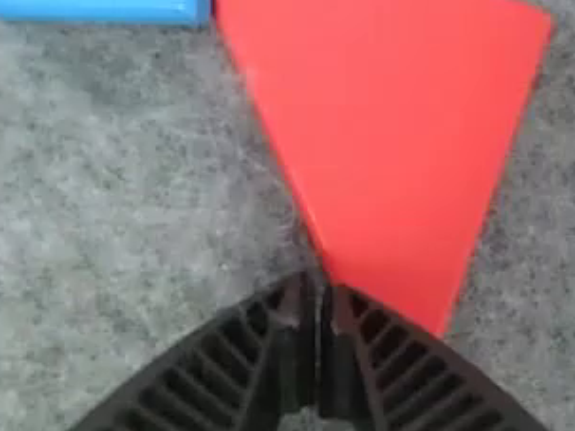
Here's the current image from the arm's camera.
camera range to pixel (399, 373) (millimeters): 111
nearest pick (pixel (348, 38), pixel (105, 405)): pixel (105, 405)
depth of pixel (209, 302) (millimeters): 132
